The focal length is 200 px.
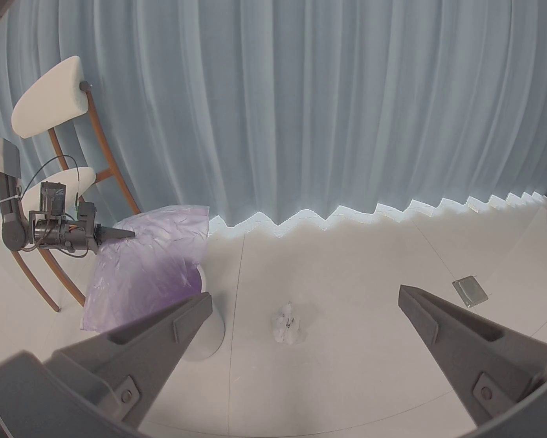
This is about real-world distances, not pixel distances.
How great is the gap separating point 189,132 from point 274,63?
40.3 cm

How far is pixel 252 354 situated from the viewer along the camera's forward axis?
1.715ft

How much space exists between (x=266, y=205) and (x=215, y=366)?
2.037ft

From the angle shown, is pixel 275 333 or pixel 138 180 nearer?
pixel 275 333

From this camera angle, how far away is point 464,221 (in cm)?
75.3

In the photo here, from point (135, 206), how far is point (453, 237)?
1372 millimetres

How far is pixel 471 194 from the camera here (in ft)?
2.529

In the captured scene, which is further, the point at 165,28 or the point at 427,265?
the point at 427,265

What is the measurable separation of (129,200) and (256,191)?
1.726 ft

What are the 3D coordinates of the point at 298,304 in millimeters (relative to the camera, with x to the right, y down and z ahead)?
(75, 274, 625)

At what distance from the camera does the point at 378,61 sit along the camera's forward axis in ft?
1.620

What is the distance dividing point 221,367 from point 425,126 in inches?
41.68

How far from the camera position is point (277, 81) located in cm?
54.4

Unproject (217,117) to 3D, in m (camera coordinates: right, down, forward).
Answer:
(-0.195, -0.331, 0.628)

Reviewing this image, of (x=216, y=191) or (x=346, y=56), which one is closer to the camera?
(x=346, y=56)

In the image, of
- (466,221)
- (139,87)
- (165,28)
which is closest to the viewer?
(165,28)

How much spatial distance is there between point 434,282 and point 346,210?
0.511 meters

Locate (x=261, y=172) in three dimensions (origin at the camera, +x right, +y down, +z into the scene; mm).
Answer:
(-51, -186, 800)

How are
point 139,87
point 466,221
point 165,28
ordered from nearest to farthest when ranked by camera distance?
1. point 165,28
2. point 139,87
3. point 466,221

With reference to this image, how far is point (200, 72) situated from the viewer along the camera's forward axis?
0.517 meters

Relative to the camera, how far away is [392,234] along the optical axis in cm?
78.4

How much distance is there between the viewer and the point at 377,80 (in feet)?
1.754

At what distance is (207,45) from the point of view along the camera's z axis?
0.476m
